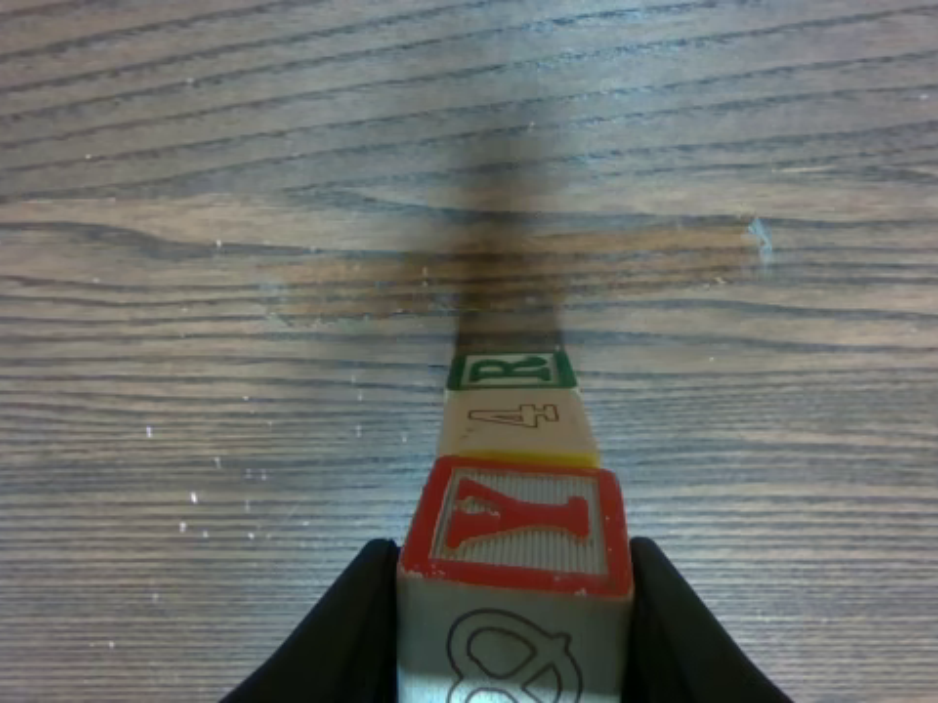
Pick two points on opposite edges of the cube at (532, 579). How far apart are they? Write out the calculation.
Physical size ≈ 3.0 cm
Edges: (397, 579), (630, 579)
Size in the image = 630 - 397 = 233 px
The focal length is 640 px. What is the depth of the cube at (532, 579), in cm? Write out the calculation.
Depth = focal length · physical size / size in the image = 640 · 3.0 / 233 = 8.2 cm
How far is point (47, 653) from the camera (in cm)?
19.9
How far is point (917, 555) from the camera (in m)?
0.186
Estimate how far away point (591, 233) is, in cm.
16.1
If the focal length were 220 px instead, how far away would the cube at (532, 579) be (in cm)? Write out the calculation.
Depth = focal length · physical size / size in the image = 220 · 3.0 / 233 = 2.8 cm
